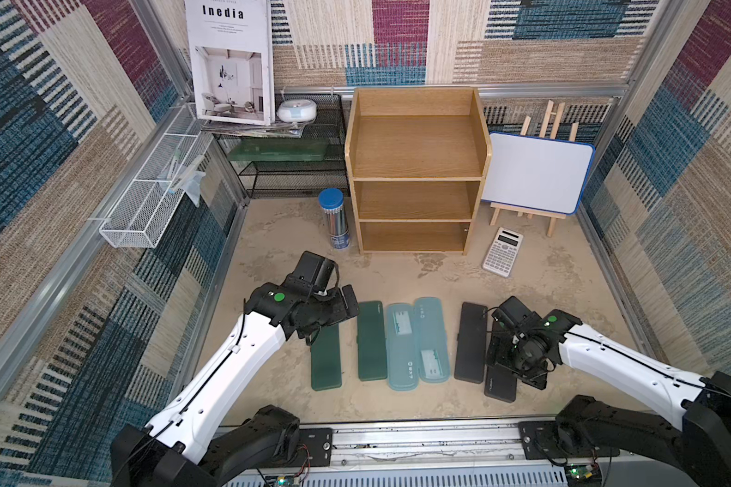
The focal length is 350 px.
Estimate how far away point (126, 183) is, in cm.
71.2
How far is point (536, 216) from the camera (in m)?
1.066
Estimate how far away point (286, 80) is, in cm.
94.7
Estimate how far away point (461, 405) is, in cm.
80.5
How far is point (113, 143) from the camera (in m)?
0.715
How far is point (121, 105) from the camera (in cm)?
73.1
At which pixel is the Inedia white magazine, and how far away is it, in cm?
(233, 53), 79.5 cm
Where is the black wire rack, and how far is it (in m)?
(317, 161), 0.959 m
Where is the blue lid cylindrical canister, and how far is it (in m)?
(331, 200), 0.938 m
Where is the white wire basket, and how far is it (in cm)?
(135, 221), 70.8 cm
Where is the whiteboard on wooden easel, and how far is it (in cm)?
(545, 175), 101.1 cm
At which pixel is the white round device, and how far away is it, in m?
(292, 111), 0.875 m
